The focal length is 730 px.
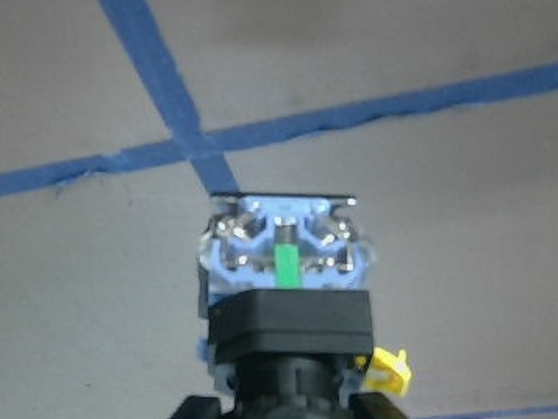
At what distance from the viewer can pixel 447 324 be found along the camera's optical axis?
291 millimetres

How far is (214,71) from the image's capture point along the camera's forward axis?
0.583ft

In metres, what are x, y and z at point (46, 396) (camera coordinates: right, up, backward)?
(-0.114, -0.091, -0.348)

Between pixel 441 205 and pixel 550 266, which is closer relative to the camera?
pixel 441 205

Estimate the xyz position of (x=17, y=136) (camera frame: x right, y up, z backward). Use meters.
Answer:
(-0.070, 0.020, -0.194)

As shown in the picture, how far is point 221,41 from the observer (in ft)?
0.557

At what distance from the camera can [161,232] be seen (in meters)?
0.233

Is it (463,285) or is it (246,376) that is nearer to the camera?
(246,376)

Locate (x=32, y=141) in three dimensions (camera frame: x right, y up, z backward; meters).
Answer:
(-0.067, 0.019, -0.196)

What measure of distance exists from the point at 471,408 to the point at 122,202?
233 millimetres

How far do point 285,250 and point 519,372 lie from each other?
22.0 cm

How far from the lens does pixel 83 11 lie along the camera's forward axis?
16.1 centimetres

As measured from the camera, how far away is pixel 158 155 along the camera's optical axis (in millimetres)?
202

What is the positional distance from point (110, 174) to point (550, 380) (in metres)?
0.235

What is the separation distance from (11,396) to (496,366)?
22.9 centimetres

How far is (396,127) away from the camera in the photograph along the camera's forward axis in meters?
0.196

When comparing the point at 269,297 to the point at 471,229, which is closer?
the point at 269,297

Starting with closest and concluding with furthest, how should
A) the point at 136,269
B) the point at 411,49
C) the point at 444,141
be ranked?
the point at 411,49 < the point at 444,141 < the point at 136,269

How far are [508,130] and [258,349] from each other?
10.0 cm

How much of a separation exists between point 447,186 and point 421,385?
15.5 cm

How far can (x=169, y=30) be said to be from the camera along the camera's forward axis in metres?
0.167

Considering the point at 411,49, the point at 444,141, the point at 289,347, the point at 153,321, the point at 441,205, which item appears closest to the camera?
the point at 289,347

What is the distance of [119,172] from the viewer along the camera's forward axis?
0.682ft
